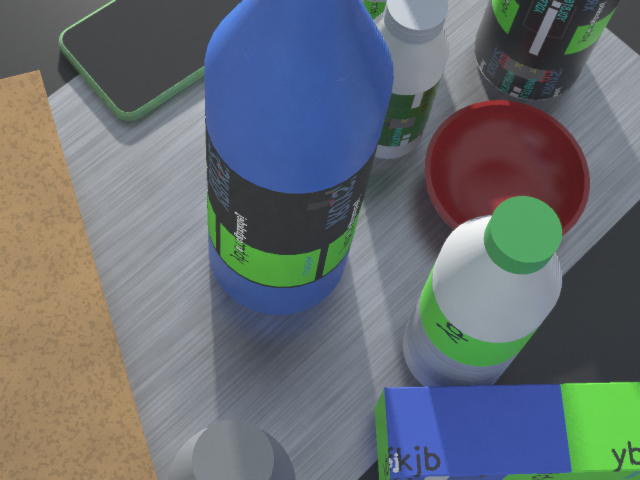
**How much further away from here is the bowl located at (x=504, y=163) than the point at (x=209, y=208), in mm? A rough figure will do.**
103 millimetres

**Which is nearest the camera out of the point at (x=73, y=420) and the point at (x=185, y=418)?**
the point at (x=73, y=420)

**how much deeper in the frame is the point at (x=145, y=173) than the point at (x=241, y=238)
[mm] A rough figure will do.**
106 millimetres

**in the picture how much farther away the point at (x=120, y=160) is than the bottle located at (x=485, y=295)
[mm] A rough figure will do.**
150 millimetres

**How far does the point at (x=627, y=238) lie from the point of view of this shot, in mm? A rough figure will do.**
650 millimetres

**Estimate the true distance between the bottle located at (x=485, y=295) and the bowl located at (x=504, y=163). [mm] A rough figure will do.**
181 millimetres

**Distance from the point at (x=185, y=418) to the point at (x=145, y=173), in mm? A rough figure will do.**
142 millimetres

